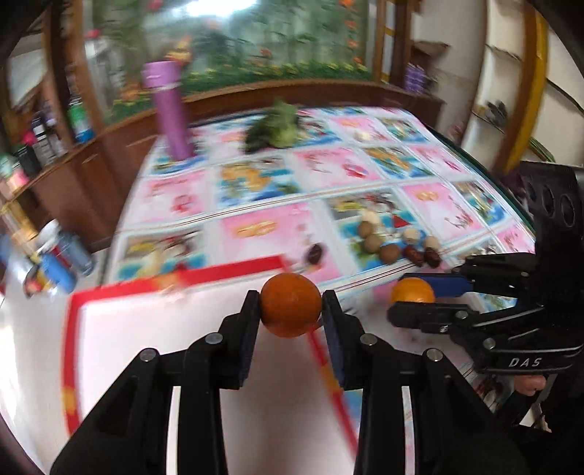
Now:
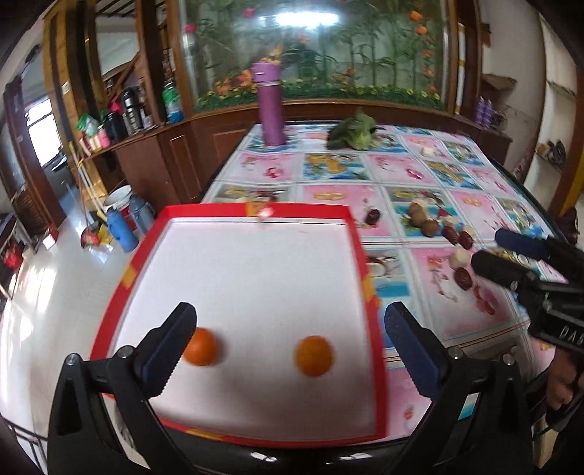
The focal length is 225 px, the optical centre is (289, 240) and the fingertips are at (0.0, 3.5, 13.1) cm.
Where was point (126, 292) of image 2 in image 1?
[73, 418]
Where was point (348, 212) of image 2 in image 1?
[283, 261]
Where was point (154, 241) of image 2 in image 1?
[73, 341]
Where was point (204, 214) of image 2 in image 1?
[112, 294]
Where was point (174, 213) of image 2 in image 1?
[82, 300]
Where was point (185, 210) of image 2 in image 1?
[92, 295]
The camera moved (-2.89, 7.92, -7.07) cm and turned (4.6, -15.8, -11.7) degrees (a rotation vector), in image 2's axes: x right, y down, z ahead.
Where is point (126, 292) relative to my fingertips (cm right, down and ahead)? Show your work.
Same point in image 1: (73, 418)
Lens distortion: too large to triangulate
Depth ≈ 20.0 cm
Right of the camera ≈ -18.4 cm
Down from the camera ≈ 5.8 cm
From the fingertips = (right, down, depth) − fingertips = (-18.4, 5.8, 20.0) − (0.0, 3.5, 13.1) = (-18.4, 2.3, 6.9) cm
Would the fingertips close on that exact spot? no
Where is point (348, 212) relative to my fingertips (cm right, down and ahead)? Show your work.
Same point in image 1: (283, 261)
Lens distortion: small
With the camera's turn undone = (283, 261) rotated by (-4.6, 15.8, 11.7) degrees = (340, 285)
Parallax in y = 285 − 212 = 73 px
Pixels from centre = 285 − 240 = 45 px
Depth = (focal length × move down − pixels from centre × move ahead) ÷ parallax = (225 × 7.92 − 45 × (-7.07)) ÷ 73 = (1782 − (-318.15)) ÷ 73 = 2100.15 ÷ 73 = 28.8 cm
Right of the camera ≈ 7.8 cm
Down from the camera ≈ -3.7 cm
From the fingertips = (right, down, depth) − fingertips = (7.8, -3.7, 28.8) − (0.0, 3.5, 13.1) = (7.8, -7.2, 15.7) cm
Would the fingertips close on that exact spot? no
